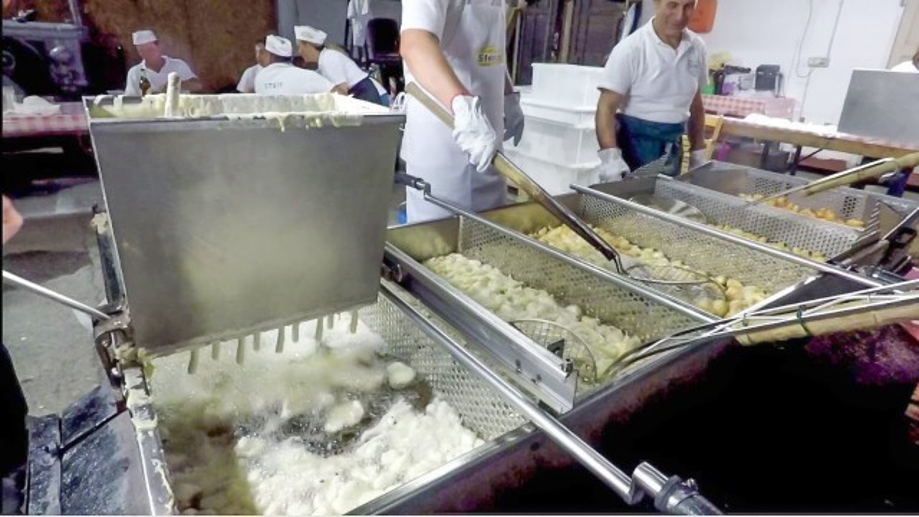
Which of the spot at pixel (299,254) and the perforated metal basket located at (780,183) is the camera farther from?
Farther: the perforated metal basket located at (780,183)
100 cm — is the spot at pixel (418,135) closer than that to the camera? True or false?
false
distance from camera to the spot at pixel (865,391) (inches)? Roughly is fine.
Estimated at 62 in.
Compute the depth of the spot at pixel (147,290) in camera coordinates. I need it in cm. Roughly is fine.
I'd say 97 cm.
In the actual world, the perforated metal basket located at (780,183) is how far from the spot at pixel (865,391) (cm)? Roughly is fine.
I'd say 92 cm.
